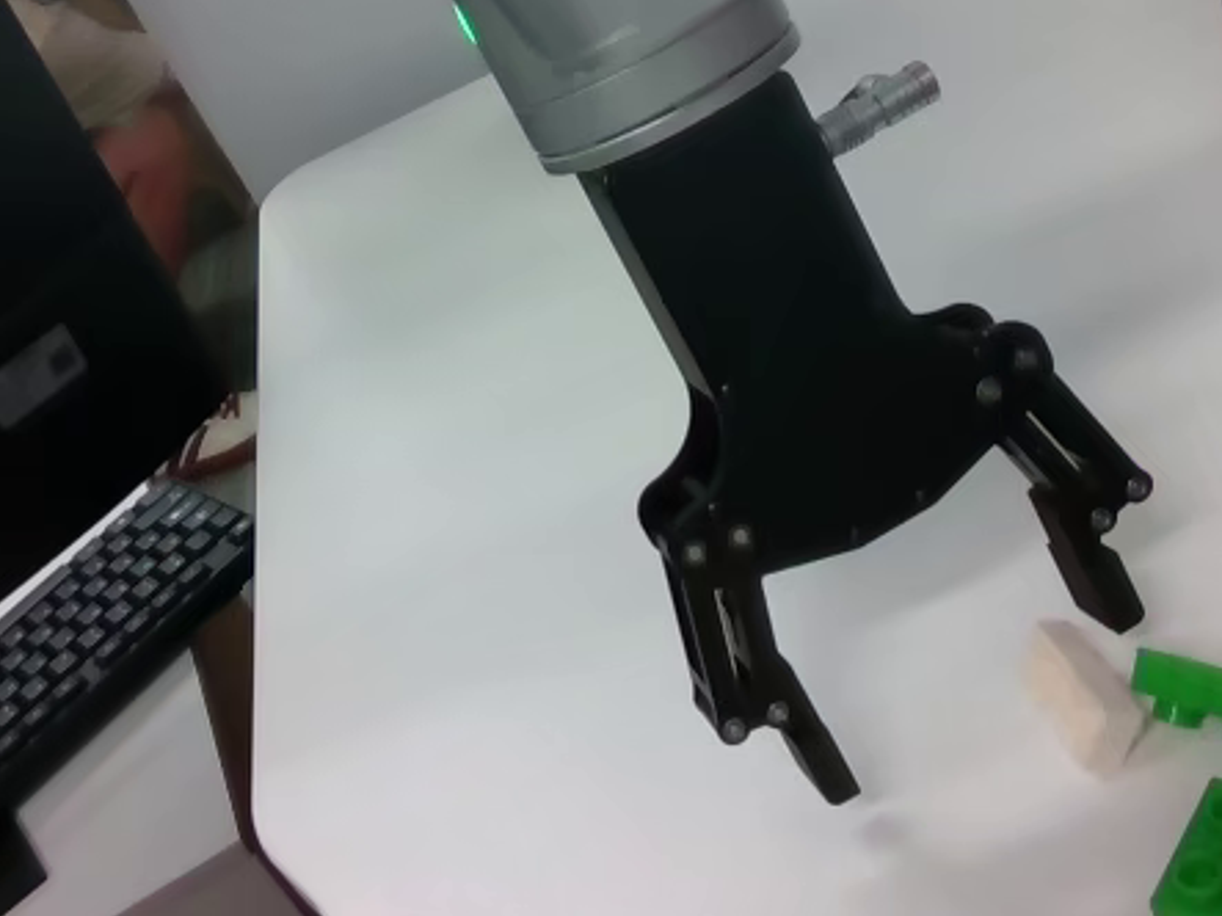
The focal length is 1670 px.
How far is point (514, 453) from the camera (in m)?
0.524
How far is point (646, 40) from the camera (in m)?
0.279
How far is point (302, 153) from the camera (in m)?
0.809
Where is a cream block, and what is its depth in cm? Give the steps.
Location: (1090, 696)
Opposite edges: (1038, 623), (1126, 760)
Apparent span = sqrt((1126 - 1038)^2 + (760 - 623)^2) = 163 px
Physical span: about 3.8 cm
Depth = focal length * physical span / apparent span = 1670 * 3.8 / 163 = 38.9 cm
